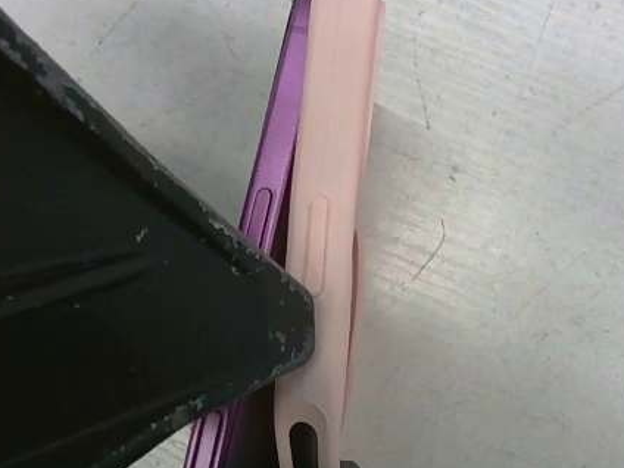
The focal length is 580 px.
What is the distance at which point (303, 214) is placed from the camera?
9.9 centimetres

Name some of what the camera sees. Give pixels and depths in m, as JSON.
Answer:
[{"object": "purple phone", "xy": [271, 199], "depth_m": 0.104}]

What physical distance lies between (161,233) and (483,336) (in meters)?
0.114

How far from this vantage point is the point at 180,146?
177mm

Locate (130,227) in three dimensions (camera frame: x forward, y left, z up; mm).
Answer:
(71, 22, 1)

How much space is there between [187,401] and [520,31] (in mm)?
140

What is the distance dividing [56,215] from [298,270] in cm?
4.4

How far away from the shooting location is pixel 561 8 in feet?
0.539

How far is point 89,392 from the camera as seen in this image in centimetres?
6.8

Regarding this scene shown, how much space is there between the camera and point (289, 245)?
99 millimetres

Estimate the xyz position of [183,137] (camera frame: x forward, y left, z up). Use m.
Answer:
(0.177, 0.039, 0.029)

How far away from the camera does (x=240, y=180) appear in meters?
0.174

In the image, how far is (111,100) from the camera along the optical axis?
18.0 centimetres

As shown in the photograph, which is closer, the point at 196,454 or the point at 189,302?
the point at 189,302

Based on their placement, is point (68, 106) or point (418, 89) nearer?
point (68, 106)

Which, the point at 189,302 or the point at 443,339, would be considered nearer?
the point at 189,302

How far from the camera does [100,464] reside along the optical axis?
0.068 meters

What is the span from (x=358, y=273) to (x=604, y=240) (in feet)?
0.225
